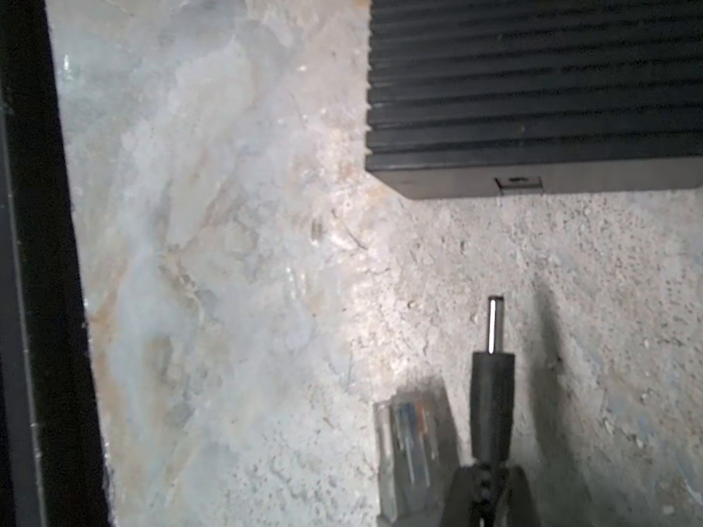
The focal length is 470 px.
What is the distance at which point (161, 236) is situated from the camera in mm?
145

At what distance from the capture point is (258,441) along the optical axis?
0.130m

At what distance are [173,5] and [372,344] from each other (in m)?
0.105

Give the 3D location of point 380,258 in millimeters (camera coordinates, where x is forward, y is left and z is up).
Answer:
(117, -8, 1)

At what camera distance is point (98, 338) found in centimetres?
15.2

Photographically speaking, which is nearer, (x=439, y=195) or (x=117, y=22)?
(x=439, y=195)

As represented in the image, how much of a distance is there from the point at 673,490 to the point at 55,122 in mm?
188

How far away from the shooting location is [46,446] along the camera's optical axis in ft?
0.512

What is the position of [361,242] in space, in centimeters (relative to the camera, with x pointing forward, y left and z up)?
(12.0, -0.4, 0.5)

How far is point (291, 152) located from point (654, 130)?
88 mm

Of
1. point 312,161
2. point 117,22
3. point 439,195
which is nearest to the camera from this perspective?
point 439,195

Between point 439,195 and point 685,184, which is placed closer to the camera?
point 685,184

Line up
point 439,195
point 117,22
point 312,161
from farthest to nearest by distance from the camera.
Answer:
point 117,22, point 312,161, point 439,195

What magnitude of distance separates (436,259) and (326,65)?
5.5 centimetres

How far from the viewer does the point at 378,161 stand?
90 mm

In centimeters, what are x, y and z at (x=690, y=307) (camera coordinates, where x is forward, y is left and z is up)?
(8.7, -7.1, -0.9)

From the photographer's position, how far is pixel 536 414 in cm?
10.0

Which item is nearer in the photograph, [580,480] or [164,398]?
[580,480]

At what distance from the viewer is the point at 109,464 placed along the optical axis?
148 millimetres

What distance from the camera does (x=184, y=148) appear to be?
0.143m

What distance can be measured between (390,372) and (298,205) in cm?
4.5

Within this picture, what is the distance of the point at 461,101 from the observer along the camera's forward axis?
0.279 ft
